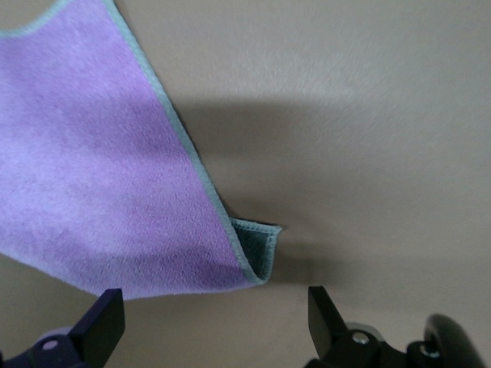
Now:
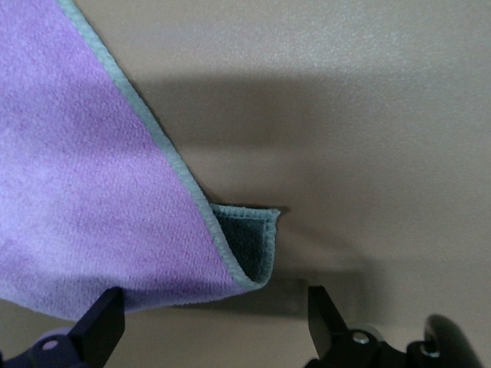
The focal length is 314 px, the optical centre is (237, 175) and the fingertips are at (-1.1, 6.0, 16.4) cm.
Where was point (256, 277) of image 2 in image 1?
[259, 275]
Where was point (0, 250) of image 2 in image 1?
[58, 237]
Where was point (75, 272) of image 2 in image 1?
[119, 260]
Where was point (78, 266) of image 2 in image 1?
[122, 256]
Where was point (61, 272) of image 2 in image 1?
[108, 259]
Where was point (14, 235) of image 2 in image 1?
[72, 227]
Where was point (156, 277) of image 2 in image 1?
[183, 270]
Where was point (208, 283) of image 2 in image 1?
[224, 277]
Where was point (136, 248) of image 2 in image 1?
[169, 247]
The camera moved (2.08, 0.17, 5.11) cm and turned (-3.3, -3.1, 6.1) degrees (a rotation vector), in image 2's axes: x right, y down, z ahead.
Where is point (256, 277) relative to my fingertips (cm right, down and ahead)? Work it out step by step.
Match in image 1: (259, 275)
Lens distortion: small
With the camera's turn undone = (259, 275) rotated by (3.3, 3.1, -6.1) degrees = (285, 252)
Parallax in x = 285 - 256 = 29 px
Pixels from centre = 285 - 237 = 48 px
Depth = (focal length × move right - pixels from centre × move ahead) / parallax = (314 × 2.08 - 48 × 5.11) / 29 = (653.12 - 245.28) / 29 = 407.84 / 29 = 14.1 cm
Right of the camera = (x - centre x) × depth / focal length = (256 - 237) × 14.1 / 314 = 0.9 cm
Down from the camera = (y - centre y) × depth / focal length = (277 - 175) × 14.1 / 314 = 4.6 cm
From the fingertips = (right, down, depth) - fingertips = (0.9, 4.6, 14.1) - (-1.1, 6.0, 16.4) = (2.0, -1.4, -2.3) cm
Is that point where the fingertips would close? maybe
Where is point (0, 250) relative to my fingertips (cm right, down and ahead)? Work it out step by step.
Match in image 1: (58, 237)
Lens distortion: small
With the camera's turn undone = (58, 237) rotated by (3.3, 3.1, -6.1) degrees = (88, 234)
Parallax in x = 88 - 0 = 88 px
Pixels from centre = 88 - 237 = -149 px
Depth = (focal length × move right - pixels from centre × move ahead) / parallax = (314 × 2.08 - (-149) × 5.11) / 88 = (653.12 - (-761.39)) / 88 = 1414.51 / 88 = 16.1 cm
Right of the camera = (x - centre x) × depth / focal length = (0 - 237) × 16.1 / 314 = -12.2 cm
Down from the camera = (y - centre y) × depth / focal length = (250 - 175) × 16.1 / 314 = 3.8 cm
From the fingertips = (right, down, depth) - fingertips = (-12.2, 3.8, 16.1) - (-1.1, 6.0, 16.4) = (-11.1, -2.2, -0.3) cm
Is that point where the fingertips would close? no
